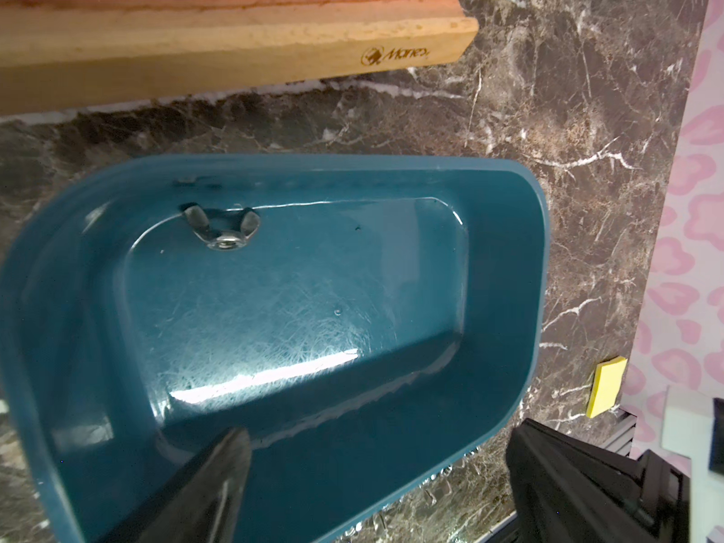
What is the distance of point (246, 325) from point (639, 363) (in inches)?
27.97

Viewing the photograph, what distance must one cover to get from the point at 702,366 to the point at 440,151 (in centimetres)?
61.2

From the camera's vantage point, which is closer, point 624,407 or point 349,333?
point 349,333

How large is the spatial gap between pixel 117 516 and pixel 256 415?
7.3 cm

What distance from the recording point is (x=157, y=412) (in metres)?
0.16

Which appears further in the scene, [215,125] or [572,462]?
[572,462]

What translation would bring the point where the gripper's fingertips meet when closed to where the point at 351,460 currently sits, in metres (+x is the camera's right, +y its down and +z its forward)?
(-0.011, 0.055, 0.087)

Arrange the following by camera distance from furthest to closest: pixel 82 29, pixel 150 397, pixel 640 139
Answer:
pixel 640 139, pixel 150 397, pixel 82 29

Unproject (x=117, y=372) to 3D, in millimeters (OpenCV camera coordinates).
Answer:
(-110, 43, 143)

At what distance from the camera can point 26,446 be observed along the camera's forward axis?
0.297 feet

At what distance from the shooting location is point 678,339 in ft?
1.63

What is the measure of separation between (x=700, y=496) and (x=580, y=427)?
1.036 feet

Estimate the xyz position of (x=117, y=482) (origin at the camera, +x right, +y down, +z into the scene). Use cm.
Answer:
(-9.7, 7.9, 12.6)

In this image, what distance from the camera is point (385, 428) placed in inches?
7.92

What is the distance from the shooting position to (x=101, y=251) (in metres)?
0.13

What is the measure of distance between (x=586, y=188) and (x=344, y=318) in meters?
0.30

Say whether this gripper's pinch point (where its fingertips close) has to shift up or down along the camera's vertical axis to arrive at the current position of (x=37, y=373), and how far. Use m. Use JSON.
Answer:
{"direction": "up", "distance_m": 0.023}

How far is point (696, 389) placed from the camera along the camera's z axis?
0.48 m

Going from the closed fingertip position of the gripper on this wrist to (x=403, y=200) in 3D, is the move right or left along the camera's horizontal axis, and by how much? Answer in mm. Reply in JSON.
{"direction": "right", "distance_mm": 24}

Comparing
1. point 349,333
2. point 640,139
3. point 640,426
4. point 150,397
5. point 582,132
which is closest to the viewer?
point 150,397

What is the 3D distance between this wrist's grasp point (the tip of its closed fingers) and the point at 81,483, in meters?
0.10

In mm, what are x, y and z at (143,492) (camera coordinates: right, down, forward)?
(-98, 94, 142)

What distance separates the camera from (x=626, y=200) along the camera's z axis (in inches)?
14.52

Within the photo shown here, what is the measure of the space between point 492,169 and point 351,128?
0.09 meters

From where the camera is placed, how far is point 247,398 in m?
0.18

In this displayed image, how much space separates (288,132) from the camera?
6.60 inches

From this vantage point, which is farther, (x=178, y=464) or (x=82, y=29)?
(x=178, y=464)
